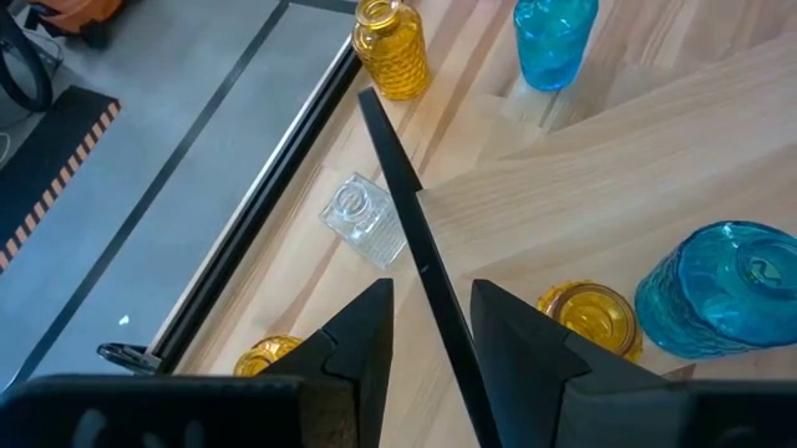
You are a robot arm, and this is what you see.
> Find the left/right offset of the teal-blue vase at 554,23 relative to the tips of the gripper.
0.119m to the right
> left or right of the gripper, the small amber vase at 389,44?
left
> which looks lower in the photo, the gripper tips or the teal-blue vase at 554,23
the gripper tips
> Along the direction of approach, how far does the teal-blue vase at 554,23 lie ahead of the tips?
0.281m
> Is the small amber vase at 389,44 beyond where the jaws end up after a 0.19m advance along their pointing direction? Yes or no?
yes
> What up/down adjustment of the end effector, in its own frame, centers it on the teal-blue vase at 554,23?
0.103m up
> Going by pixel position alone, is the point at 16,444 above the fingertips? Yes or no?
no
